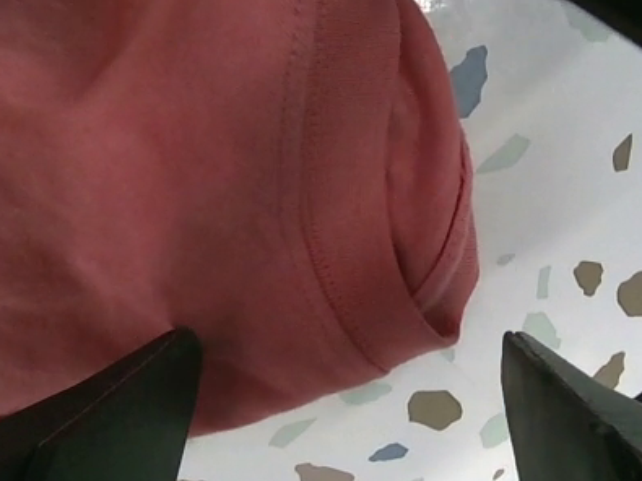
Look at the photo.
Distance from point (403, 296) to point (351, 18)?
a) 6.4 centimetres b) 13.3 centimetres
a) 6.4 centimetres
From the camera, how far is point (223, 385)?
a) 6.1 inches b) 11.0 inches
a) 6.1 inches
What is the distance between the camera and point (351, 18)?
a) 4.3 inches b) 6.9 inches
a) 4.3 inches
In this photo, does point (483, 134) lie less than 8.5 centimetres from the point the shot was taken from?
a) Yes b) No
b) No
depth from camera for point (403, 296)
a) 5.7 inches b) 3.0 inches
a) 5.7 inches
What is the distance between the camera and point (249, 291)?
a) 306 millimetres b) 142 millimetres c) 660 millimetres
b) 142 millimetres
